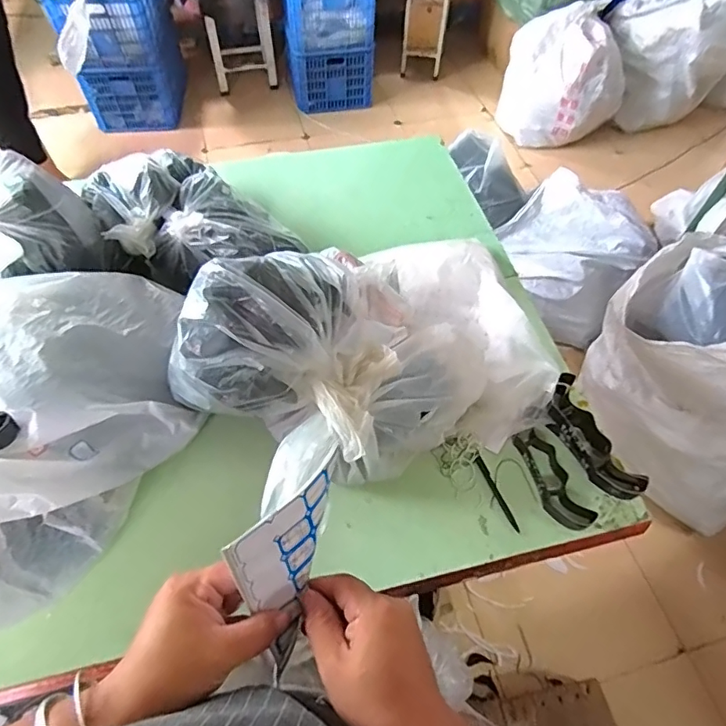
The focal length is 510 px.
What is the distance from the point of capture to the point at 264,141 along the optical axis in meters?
2.637

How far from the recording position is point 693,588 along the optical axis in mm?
1452

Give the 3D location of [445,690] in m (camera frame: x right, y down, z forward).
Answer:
(0.130, 0.515, 0.797)

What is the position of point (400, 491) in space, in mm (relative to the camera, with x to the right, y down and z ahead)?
(60, 204, 805)

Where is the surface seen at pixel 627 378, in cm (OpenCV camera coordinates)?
(77.0, 4.4, 147.9)

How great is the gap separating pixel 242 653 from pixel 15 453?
18.41 inches

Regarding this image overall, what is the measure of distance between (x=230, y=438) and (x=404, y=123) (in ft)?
7.704

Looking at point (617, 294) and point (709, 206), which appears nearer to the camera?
point (617, 294)

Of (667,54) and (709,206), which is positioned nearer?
(709,206)

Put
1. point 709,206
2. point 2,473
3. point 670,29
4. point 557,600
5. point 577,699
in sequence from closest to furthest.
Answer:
point 2,473 → point 577,699 → point 557,600 → point 709,206 → point 670,29

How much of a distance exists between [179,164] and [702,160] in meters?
2.036

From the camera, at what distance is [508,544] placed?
0.758 metres

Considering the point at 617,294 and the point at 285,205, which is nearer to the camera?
the point at 285,205

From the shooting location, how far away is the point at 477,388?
81.3 centimetres

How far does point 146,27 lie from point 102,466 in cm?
234.5

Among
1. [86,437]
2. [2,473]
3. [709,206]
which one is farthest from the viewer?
[709,206]

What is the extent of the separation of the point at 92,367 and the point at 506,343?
67.9 cm

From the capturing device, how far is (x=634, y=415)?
1465 millimetres

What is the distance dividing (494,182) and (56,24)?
198.8 cm

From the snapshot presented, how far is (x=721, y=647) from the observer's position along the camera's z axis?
1.369 meters

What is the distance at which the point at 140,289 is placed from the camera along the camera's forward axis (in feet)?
2.744

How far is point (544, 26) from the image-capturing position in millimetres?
2217

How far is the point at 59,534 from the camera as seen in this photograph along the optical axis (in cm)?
66.0
